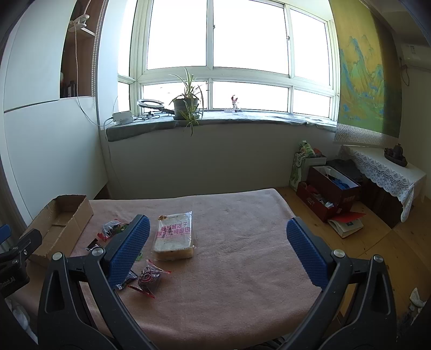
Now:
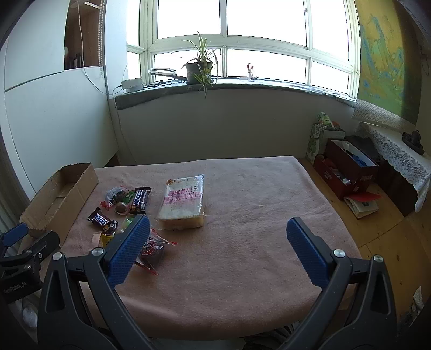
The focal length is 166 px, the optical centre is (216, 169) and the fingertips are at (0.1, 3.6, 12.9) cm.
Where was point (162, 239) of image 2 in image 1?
[158, 268]
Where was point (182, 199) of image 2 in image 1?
[173, 234]
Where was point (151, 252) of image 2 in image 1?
[149, 279]
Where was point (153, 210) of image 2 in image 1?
[148, 243]
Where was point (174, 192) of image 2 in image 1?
[166, 227]
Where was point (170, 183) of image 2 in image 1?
[162, 219]
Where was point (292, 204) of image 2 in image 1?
[273, 234]
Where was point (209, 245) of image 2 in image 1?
[199, 272]
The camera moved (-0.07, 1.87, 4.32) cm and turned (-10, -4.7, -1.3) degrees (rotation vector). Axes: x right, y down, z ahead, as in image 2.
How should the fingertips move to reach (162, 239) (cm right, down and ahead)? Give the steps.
Same point in image 1: (158, 268)
Lens distortion: too large to triangulate
Depth by eye ≈ 24.6 cm
Right of the camera ≈ -8.9 cm
Down from the camera ≈ 11.5 cm
From the fingertips = (right, down, depth) − fingertips = (-8.9, 11.5, 24.6) − (0.1, 3.6, 12.9) = (-9.0, 7.9, 11.7) cm
If I closed now, would that point be between the fingertips? no
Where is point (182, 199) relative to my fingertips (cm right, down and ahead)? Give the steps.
Same point in image 1: (173, 234)
Lens distortion: small
Corrected for the turn = (173, 234) rotated by (10, 4.7, 1.3) degrees = (188, 201)
Parallax in x = 188 − 182 = 6 px, too small to triangulate
Depth by eye ≈ 29.4 cm
Right of the camera ≈ -6.3 cm
Down from the camera ≈ 5.4 cm
From the fingertips = (right, down, depth) − fingertips = (-6.3, 5.4, 29.4) − (0.1, 3.6, 12.9) = (-6.4, 1.8, 16.5) cm
If I closed now, would that point be between the fingertips? no
